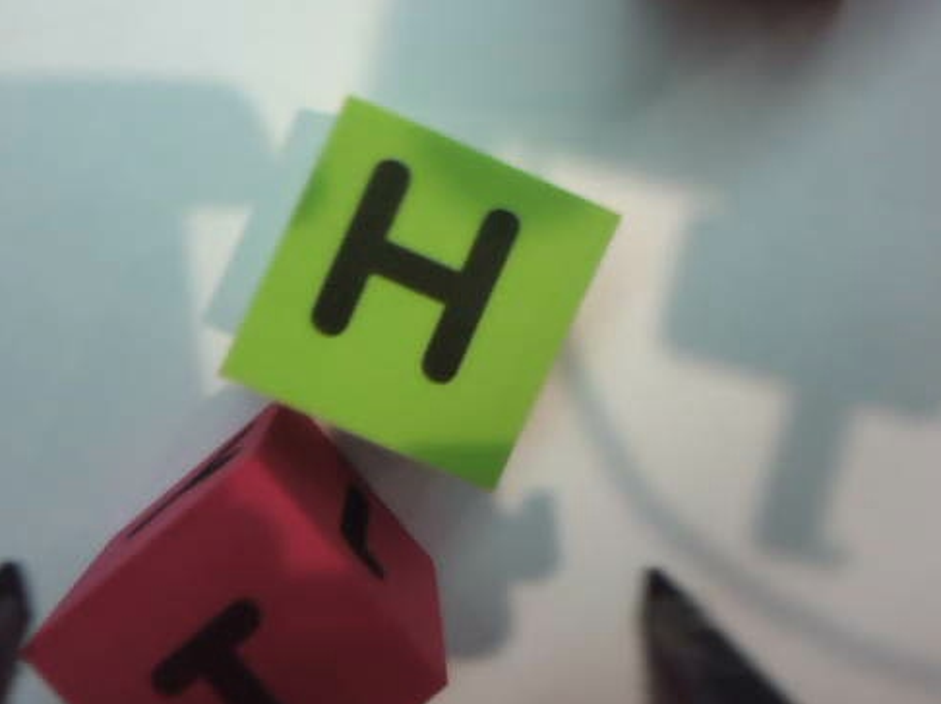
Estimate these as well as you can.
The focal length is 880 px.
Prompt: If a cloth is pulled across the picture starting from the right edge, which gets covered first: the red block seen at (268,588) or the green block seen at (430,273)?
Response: the green block

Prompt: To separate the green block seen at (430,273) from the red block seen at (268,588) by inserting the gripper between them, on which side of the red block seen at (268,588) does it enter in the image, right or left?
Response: right

